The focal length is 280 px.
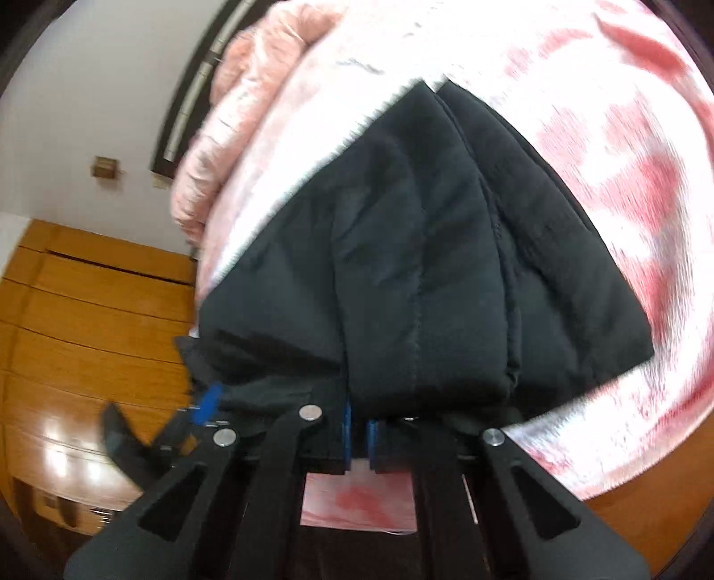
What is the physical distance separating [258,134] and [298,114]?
0.438 metres

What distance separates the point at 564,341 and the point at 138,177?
8.957 ft

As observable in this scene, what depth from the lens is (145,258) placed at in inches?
84.54

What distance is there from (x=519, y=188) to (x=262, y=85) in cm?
96.6

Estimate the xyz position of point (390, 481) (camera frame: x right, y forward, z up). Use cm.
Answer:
(1.8, 13.7, -11.4)

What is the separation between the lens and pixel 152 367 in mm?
1685

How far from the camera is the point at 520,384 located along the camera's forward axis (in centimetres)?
9.0

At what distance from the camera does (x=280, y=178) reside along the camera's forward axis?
0.437 metres

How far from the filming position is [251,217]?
1.733ft

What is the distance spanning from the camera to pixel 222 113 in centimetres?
79.2

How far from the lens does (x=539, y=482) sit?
4.6cm

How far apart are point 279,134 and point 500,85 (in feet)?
1.856

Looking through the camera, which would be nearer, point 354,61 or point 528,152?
point 528,152

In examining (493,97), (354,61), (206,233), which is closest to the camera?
(493,97)

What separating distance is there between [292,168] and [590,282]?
16.61 inches

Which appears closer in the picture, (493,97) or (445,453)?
(445,453)

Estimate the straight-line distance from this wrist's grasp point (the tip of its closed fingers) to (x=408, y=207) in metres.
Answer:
0.084

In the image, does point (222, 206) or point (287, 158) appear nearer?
point (287, 158)

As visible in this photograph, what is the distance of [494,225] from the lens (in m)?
0.112

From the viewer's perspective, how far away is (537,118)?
10.9cm

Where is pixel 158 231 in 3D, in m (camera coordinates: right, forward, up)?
(-2.032, 2.161, 0.625)

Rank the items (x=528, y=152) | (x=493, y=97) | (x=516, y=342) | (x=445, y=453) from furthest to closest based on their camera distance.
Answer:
(x=493, y=97), (x=528, y=152), (x=516, y=342), (x=445, y=453)

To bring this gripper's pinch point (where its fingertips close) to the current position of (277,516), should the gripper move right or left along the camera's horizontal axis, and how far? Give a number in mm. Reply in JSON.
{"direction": "left", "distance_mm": 19}

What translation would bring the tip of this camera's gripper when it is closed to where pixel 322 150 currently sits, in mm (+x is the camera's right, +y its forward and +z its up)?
(-50, 196, 226)

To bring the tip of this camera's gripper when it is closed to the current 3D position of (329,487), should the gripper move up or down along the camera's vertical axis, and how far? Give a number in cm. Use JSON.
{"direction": "down", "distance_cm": 11.5}

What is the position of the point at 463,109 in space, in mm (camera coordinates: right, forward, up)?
(68, 139, 120)

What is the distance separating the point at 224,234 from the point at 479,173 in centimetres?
81.2
